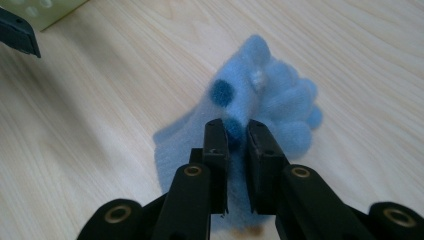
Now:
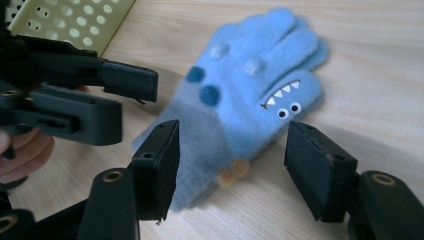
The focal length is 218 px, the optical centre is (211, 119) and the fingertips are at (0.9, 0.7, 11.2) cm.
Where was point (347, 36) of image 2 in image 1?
[334, 116]
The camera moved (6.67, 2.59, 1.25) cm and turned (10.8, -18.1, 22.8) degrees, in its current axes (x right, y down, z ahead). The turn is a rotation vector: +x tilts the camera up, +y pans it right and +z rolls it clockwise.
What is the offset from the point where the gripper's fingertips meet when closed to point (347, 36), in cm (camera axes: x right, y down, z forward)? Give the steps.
Same point in image 1: (334, 116)
Lens distortion: small
Without the rotation = (334, 116) rotated by (-10.8, 18.1, -22.8) degrees = (439, 85)
Parallax in x = 439 - 347 = 92 px
Pixels from centre = 439 - 211 = 228 px
Depth = (focal length * move right - pixels from centre * move ahead) / parallax = (218 * 6.67 - 228 * 1.25) / 92 = (1454.06 - 285) / 92 = 1169.06 / 92 = 12.7 cm
Right of the camera = (x - centre x) * depth / focal length = (347 - 211) * 12.7 / 218 = 7.9 cm
Down from the camera = (y - centre y) * depth / focal length = (36 - 119) * 12.7 / 218 = -4.8 cm
Offset = (right, down, depth) - fingertips = (7.9, -4.8, 12.7) - (0.9, 0.7, 11.2) = (7.0, -5.5, 1.5) cm
Between the fingers? no
